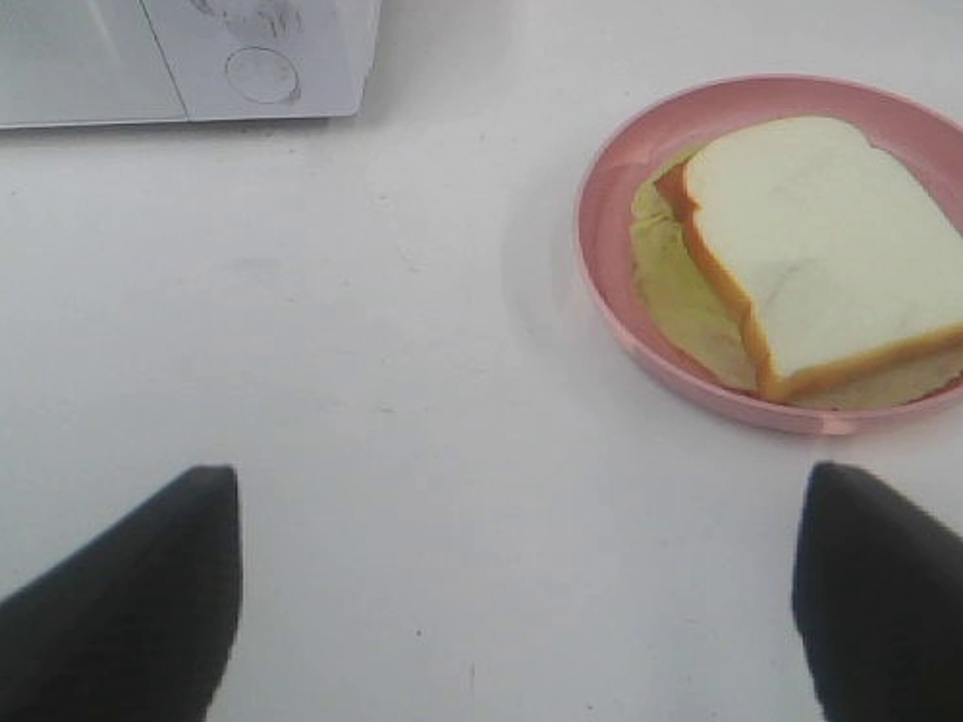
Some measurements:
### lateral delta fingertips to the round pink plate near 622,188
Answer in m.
right 0.06

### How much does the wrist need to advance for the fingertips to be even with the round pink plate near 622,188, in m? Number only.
0.36

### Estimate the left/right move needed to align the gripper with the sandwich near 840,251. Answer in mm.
right 136

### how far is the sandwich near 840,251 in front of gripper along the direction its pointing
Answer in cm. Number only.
27

